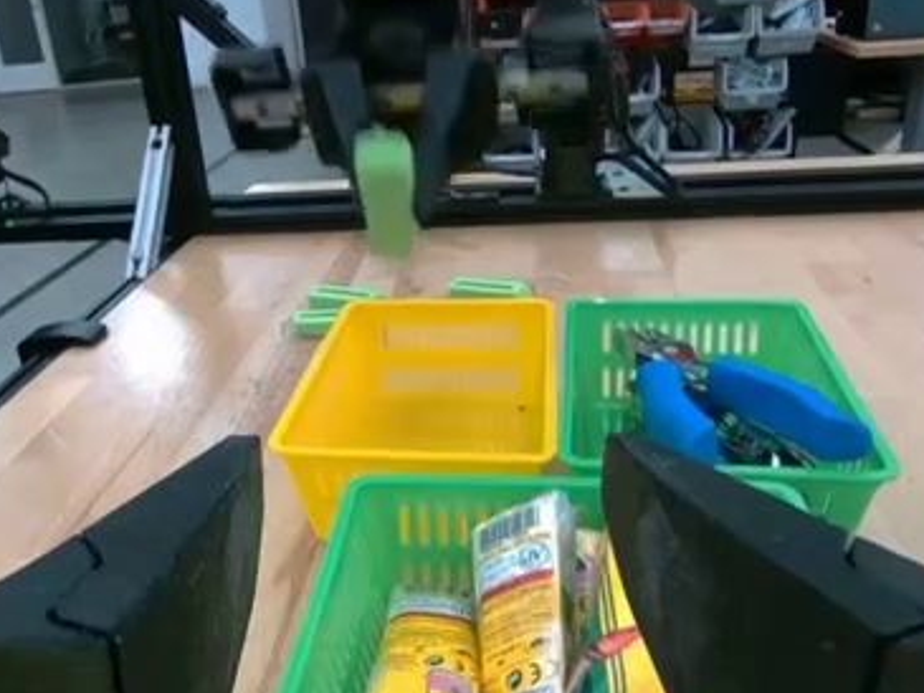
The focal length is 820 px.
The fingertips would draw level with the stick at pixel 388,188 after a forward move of 24 cm.
